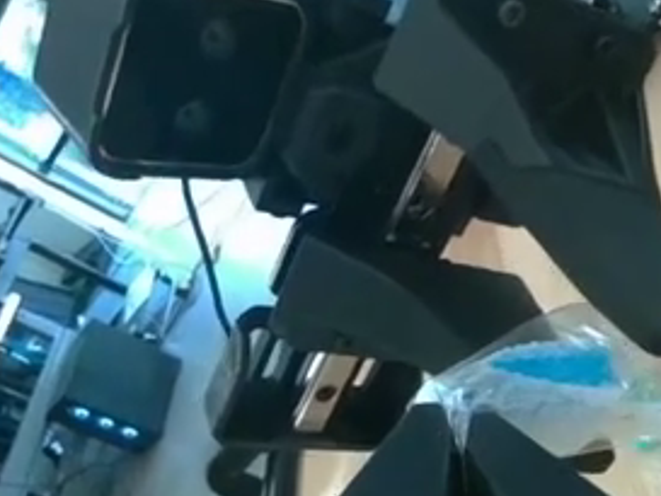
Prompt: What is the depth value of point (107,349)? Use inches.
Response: Around 145.2 inches.

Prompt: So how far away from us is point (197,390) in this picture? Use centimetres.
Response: Around 343.0 centimetres.

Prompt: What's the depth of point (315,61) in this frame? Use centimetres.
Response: Around 17.7 centimetres.

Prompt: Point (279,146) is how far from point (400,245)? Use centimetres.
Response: Around 3.6 centimetres.

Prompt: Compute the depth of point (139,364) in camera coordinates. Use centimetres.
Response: Around 371.8 centimetres.

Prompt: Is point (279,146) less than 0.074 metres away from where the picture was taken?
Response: No.

